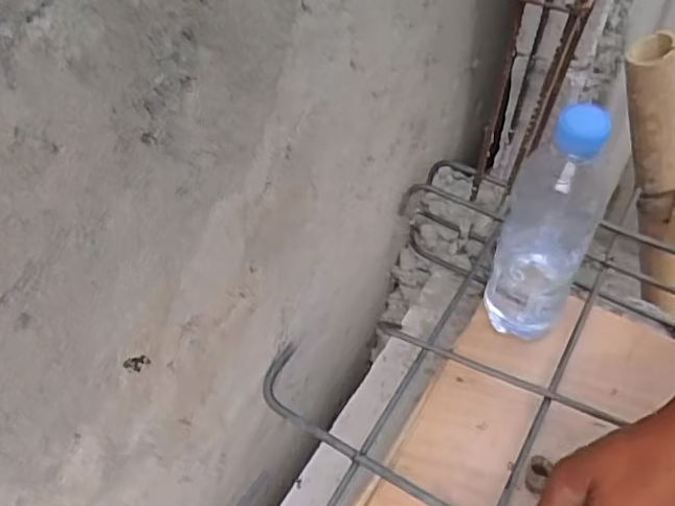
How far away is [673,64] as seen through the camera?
0.580m

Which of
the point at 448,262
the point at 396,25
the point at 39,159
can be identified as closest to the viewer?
the point at 39,159

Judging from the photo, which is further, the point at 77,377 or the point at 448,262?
the point at 448,262

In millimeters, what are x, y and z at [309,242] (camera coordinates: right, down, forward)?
(-23, -9, 507)

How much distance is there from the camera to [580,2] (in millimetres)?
455

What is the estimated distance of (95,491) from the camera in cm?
36.5

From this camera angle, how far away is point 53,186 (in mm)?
256

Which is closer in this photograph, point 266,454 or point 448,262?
point 266,454

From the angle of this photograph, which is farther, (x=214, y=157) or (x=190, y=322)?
(x=190, y=322)

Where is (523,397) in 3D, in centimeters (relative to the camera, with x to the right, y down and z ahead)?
(15.9, 12.4, 53.0)

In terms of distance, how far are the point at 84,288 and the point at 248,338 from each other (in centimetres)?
19.4

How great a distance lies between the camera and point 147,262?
13.01 inches

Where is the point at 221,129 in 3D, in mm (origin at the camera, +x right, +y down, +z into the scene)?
(-64, -68, 343)

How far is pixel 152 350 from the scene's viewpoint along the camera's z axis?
36.5 centimetres

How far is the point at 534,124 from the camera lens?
0.553m

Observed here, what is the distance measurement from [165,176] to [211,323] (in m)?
0.130

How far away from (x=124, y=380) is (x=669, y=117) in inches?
22.15

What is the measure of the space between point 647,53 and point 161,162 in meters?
0.484

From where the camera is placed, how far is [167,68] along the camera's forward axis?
0.292 metres

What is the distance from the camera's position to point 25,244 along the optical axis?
0.254 m

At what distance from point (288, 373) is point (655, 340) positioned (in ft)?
1.125

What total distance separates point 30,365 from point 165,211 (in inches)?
3.90

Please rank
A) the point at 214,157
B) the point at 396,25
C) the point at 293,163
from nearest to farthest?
the point at 214,157, the point at 293,163, the point at 396,25
